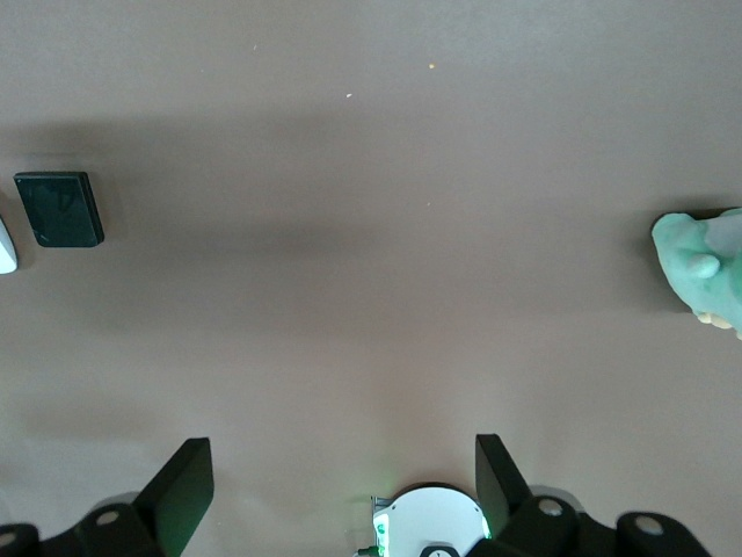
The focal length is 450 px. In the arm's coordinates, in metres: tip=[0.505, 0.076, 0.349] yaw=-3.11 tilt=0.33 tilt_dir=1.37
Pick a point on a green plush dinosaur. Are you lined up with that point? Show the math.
Green plush dinosaur: at (699, 252)
Going straight down, the gripper lands at: (385, 196)
Error right in the picture ≈ 0.297 m
Error up in the picture ≈ -0.031 m
Picture right, in the arm's axes = (cos(yaw), sin(yaw)) = (cos(-3.11), sin(-3.11)) = (-1.000, -0.032)
Picture up, in the arm's axes = (-sin(yaw), cos(yaw)) = (0.032, -1.000)
Move = error right * picture right + error up * picture up = 0.297 * (-1.000, -0.032) + (-0.031) * (0.032, -1.000) = (-0.298, 0.021) m
Goal = tip + move = (0.505, 0.076) + (-0.298, 0.021) = (0.207, 0.097) m
Distance to move = sqrt((-0.298)^2 + 0.021^2) = 0.299 m
Lined up (within 0.02 m)? 0.299 >= 0.02, so no
